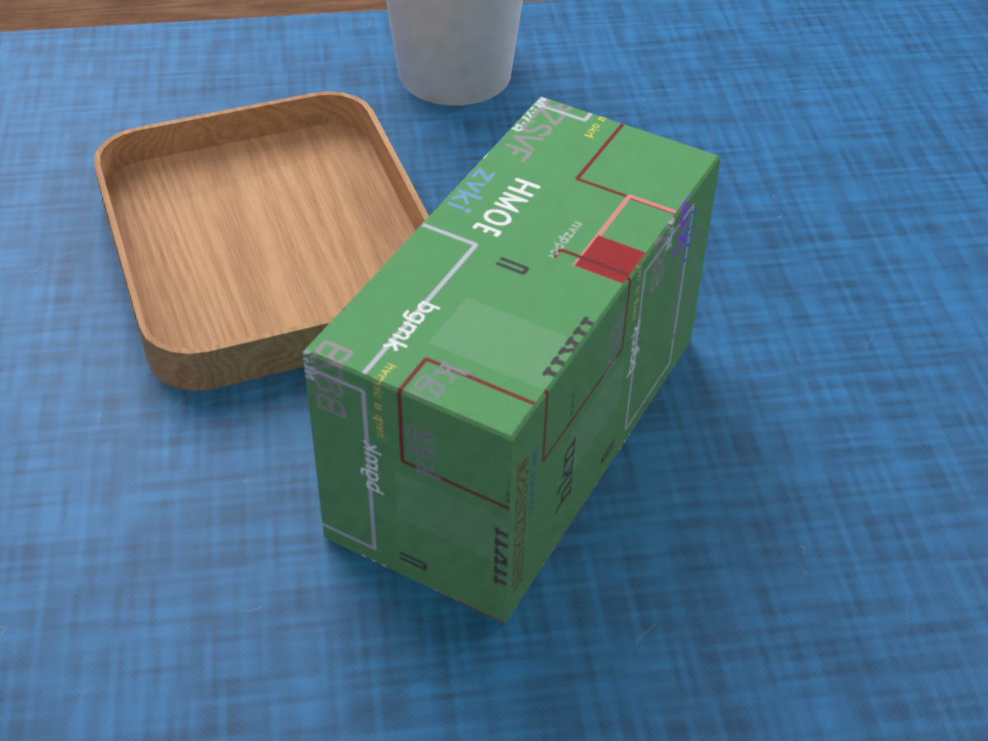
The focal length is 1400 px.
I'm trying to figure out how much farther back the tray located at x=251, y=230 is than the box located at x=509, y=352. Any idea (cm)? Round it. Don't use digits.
Fifteen centimetres

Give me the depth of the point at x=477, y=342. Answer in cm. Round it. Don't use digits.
Thirty-six centimetres

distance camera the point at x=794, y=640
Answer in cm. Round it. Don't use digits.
Thirty-nine centimetres

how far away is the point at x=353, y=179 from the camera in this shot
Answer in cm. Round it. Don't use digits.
Fifty-two centimetres

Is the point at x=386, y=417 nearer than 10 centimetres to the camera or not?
No

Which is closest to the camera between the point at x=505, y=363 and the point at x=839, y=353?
The point at x=505, y=363

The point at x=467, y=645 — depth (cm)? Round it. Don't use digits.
Thirty-eight centimetres

